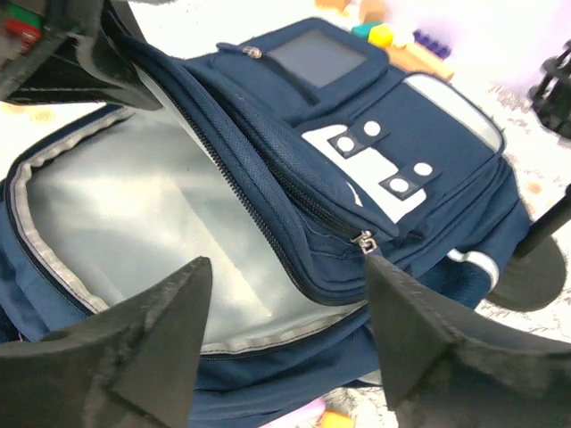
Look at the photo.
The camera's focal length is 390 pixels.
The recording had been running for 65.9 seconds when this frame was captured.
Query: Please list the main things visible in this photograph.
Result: Open navy bag, dark gripper parts, colourful small objects, black stand
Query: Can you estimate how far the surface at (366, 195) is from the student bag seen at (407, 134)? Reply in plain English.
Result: The estimated distance from the surface at (366, 195) to the student bag seen at (407, 134) is 0.094 m.
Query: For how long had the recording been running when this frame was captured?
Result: The recording had been running for 65.9 seconds.
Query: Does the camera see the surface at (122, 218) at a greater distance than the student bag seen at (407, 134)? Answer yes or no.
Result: No
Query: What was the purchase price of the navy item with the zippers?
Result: Cannot tell from the photo
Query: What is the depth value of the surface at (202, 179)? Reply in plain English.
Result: Along the camera's viewing axis, the surface at (202, 179) is 0.310 m out.
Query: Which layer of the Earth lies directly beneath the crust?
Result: The mantle
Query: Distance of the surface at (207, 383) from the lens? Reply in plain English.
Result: From the viewpoint of this photo, the surface at (207, 383) is 0.242 m away.
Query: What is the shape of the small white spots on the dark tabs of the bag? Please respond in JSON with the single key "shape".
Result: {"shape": "circle"}
